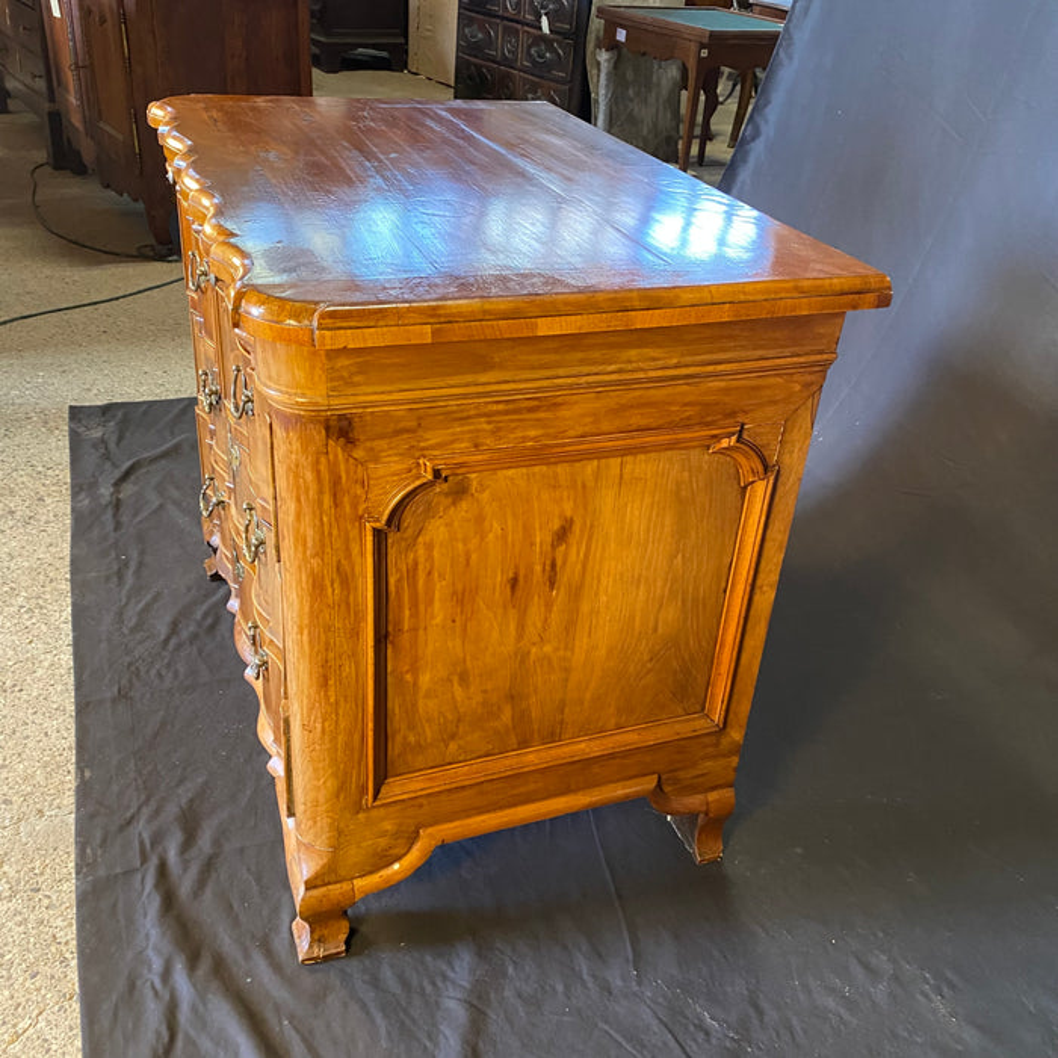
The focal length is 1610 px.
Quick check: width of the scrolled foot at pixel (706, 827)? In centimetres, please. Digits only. 9.0
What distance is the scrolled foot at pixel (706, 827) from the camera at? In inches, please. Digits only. 77.1
